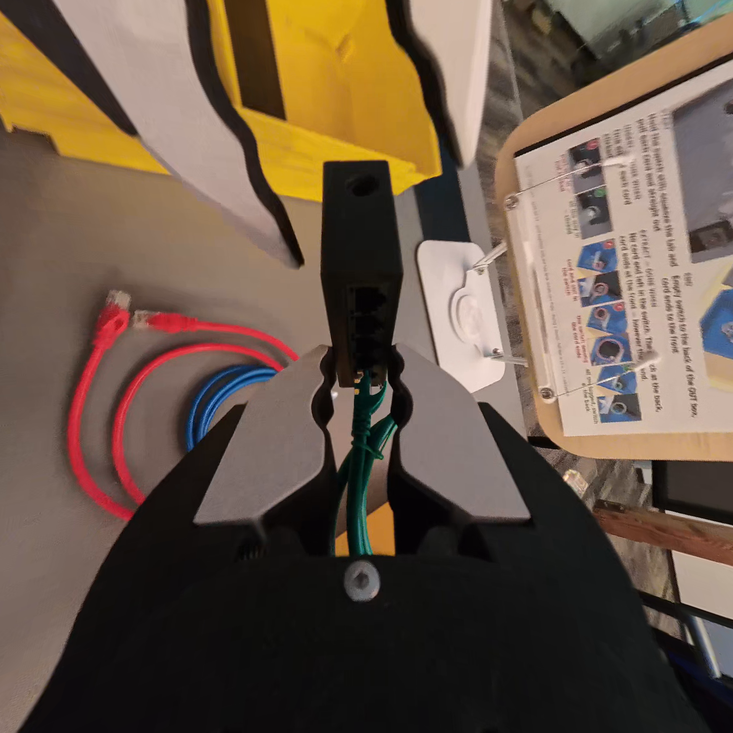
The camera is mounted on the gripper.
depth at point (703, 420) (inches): 10
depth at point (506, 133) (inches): 87
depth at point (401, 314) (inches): 15
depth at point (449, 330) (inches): 17
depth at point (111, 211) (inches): 9
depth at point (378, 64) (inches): 13
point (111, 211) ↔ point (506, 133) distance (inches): 110
